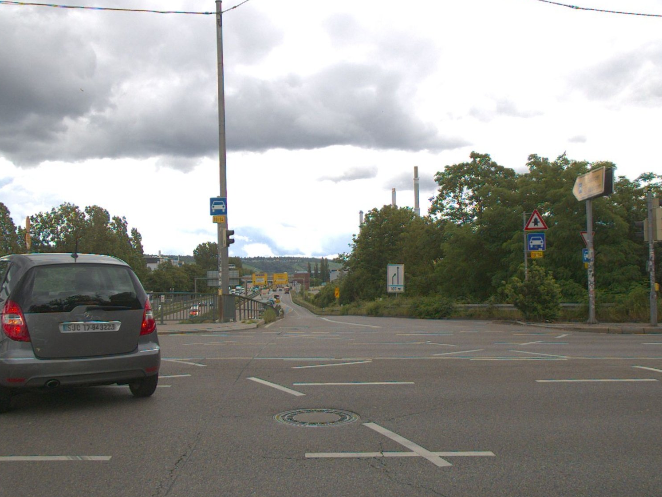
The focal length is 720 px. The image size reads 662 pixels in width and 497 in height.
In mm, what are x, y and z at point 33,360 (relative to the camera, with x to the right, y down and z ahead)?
(-2797, 1004, 6645)

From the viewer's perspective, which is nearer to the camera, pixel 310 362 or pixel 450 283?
pixel 310 362

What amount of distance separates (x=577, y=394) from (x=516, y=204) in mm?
33965

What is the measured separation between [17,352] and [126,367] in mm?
995

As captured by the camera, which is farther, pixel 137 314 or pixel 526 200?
pixel 526 200

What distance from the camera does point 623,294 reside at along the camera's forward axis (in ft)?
103

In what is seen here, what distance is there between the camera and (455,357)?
11611mm

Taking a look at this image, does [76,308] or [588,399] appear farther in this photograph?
[588,399]

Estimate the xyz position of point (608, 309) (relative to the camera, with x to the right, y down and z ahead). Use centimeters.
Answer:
(1193, 252, 3128)

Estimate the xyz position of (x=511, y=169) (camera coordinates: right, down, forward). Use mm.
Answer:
(13725, -5693, 54936)

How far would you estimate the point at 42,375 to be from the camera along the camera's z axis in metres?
6.60

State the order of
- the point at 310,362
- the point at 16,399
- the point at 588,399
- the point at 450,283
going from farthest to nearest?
1. the point at 450,283
2. the point at 310,362
3. the point at 588,399
4. the point at 16,399

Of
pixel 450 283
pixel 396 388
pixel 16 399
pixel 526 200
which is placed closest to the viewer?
pixel 16 399

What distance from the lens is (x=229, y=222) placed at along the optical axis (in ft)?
90.9

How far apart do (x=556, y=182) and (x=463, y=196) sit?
599 inches

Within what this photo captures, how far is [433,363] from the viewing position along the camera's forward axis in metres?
10.8

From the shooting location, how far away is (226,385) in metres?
8.66

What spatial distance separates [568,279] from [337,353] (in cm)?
2572

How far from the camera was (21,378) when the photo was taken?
656 cm

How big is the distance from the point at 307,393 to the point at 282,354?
4241 mm

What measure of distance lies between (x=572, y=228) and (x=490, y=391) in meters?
27.9

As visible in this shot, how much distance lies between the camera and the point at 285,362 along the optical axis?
11.2 meters

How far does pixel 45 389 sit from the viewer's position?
6.69 m
